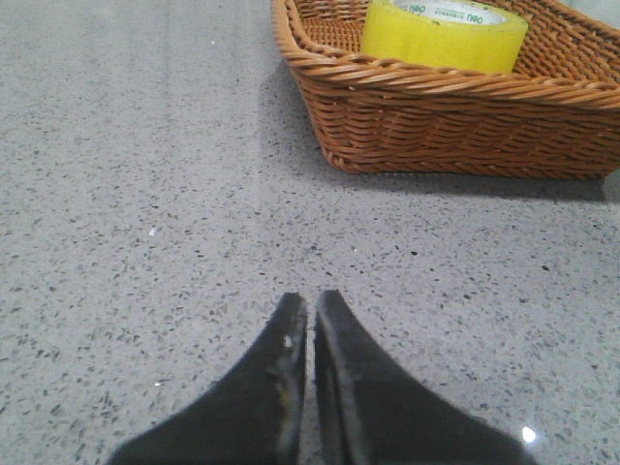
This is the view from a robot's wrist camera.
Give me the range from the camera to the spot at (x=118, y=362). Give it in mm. 152 mm
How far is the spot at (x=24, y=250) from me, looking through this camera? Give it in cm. 18.7 cm
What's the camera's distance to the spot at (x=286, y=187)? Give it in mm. 245 mm
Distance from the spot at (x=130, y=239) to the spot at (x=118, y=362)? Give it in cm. 6.1 cm
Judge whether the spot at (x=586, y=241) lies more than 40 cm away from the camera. no
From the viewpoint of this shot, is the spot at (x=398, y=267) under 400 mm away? yes
